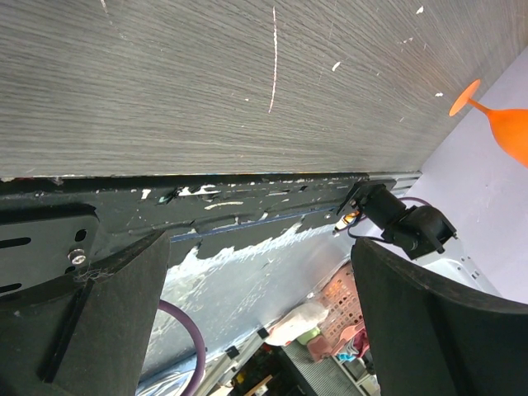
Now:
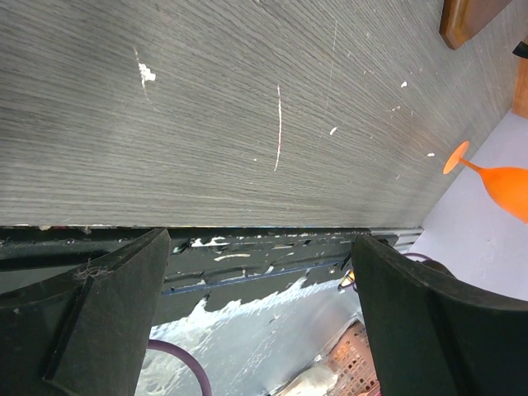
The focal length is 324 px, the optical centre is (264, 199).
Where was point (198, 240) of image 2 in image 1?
[186, 189]
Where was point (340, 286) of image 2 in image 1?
[335, 230]
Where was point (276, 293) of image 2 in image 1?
[271, 239]
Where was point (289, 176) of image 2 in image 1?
[286, 118]
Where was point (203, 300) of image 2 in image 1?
[194, 249]
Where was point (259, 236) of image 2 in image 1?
[252, 183]
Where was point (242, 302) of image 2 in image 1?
[235, 249]
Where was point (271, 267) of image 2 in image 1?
[265, 214]
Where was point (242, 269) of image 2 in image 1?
[235, 216]
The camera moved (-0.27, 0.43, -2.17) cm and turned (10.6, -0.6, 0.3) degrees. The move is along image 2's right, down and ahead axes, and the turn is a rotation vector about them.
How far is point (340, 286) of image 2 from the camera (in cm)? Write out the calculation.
In image 1: (335, 230)
Lens distortion: small
Without the rotation = (335, 230) rotated by (-10.6, 0.6, -0.3) degrees = (342, 292)
Disparity in y = 292 - 286 = 6 px, too small to triangulate
Depth by eye ~ 62.9 cm
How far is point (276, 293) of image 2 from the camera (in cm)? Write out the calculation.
In image 1: (271, 239)
Lens distortion: small
Without the rotation = (271, 239) rotated by (-10.6, 0.6, -0.3) degrees = (275, 302)
Disparity in y = 302 - 293 = 9 px, too small to triangulate
Depth by eye ~ 44.3 cm
